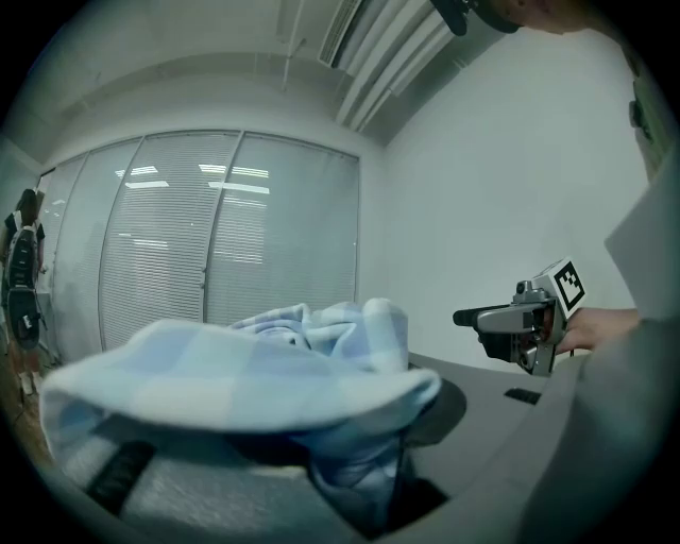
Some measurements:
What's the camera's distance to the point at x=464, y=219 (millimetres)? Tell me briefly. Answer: Roughly 736 millimeters.
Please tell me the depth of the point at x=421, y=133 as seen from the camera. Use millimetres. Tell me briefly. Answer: The camera is 1024 millimeters from the point at x=421, y=133.
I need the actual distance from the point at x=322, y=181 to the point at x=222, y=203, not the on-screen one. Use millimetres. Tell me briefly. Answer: Close to 776 millimeters.
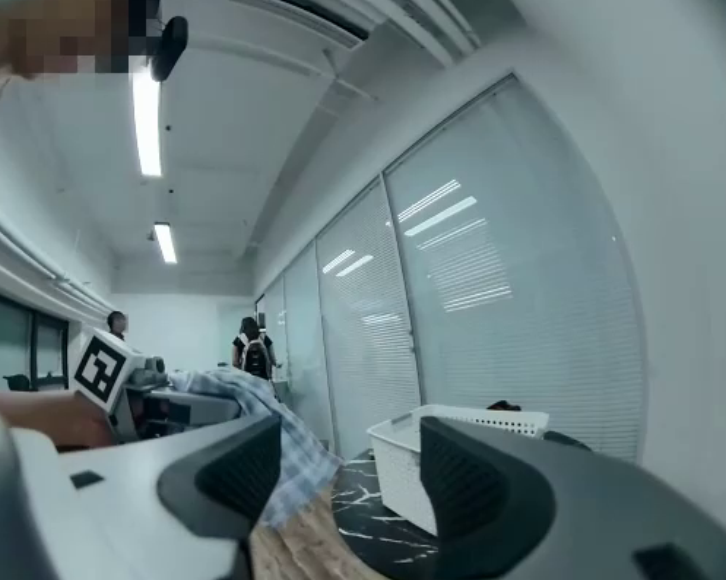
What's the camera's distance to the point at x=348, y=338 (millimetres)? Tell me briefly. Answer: Roughly 1759 millimeters.
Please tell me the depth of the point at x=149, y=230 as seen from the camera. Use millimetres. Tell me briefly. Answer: The camera is 2638 millimeters from the point at x=149, y=230.
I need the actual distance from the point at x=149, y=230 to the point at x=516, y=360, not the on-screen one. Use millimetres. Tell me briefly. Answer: Close to 4699 millimeters.
